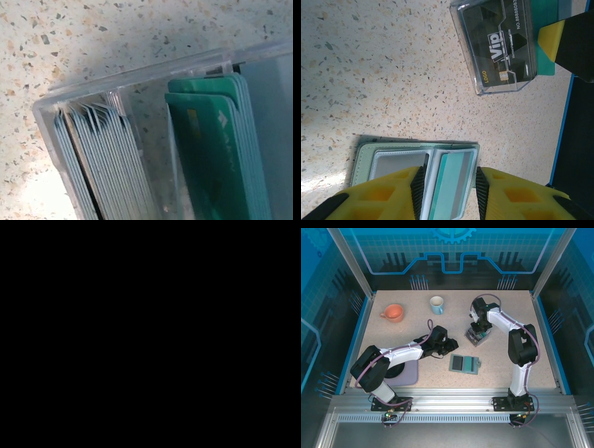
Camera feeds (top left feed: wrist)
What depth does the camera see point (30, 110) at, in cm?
14.9 centimeters
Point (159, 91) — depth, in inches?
5.4 inches
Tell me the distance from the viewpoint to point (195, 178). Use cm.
11.1 centimeters
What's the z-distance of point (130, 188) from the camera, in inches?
3.5 inches
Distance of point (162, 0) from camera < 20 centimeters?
Yes
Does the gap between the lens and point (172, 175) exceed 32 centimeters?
No
